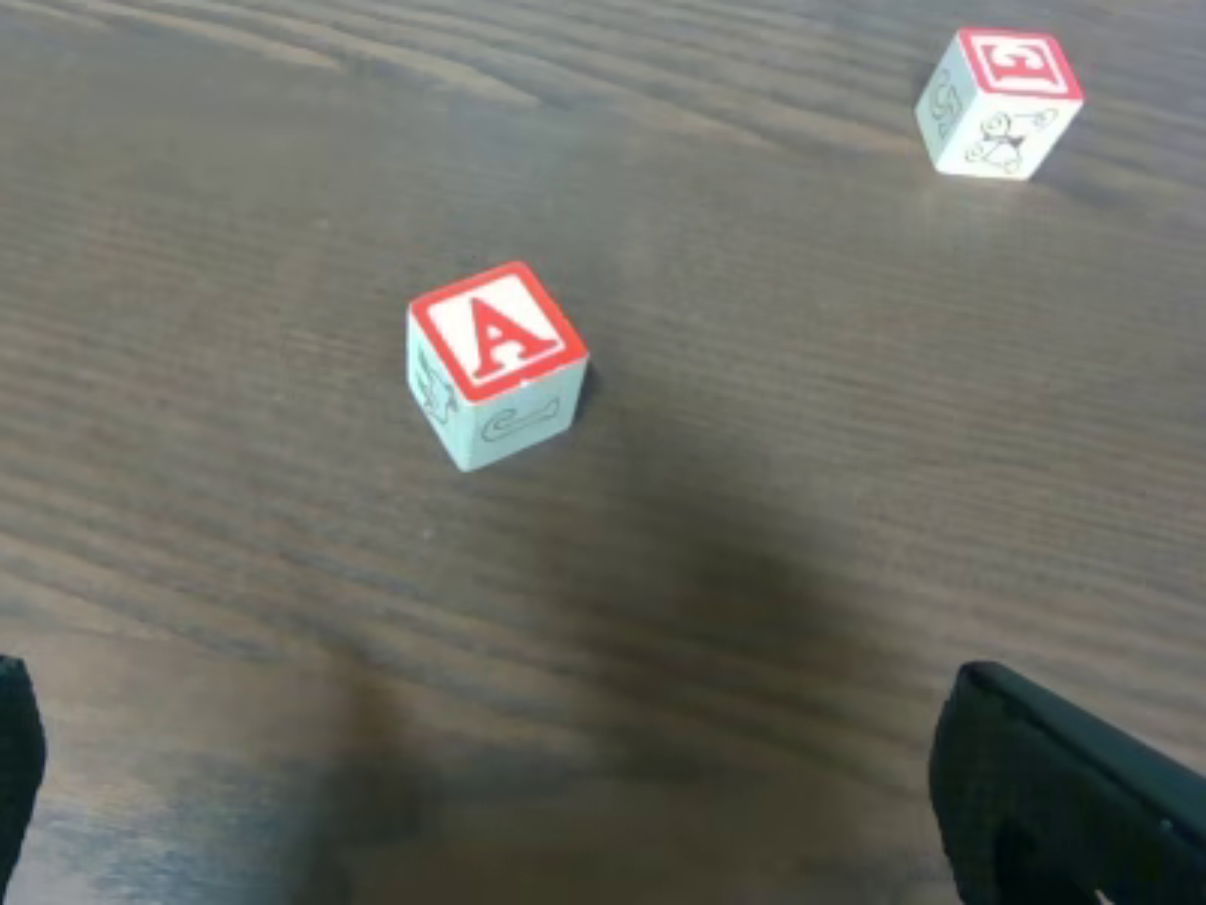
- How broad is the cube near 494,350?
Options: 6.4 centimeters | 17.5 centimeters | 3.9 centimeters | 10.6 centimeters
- 3.9 centimeters
